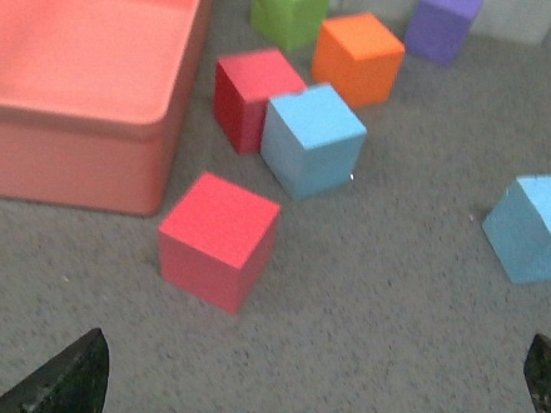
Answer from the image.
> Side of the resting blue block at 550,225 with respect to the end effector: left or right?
right
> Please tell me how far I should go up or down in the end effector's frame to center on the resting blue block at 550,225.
3.5 in down
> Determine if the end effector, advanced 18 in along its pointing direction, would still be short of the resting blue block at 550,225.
no
